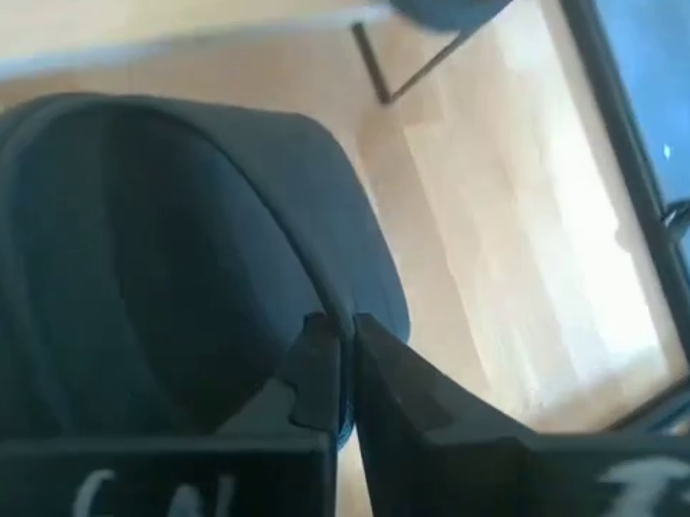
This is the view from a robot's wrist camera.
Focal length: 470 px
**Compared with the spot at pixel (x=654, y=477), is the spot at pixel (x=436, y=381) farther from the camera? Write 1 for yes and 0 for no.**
1

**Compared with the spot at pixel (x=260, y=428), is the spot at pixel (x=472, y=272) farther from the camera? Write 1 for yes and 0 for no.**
1

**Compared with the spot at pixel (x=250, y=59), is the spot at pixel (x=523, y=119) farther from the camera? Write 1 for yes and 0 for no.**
1

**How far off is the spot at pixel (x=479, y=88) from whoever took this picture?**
44.0cm

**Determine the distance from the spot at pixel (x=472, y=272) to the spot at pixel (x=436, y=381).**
35.1cm

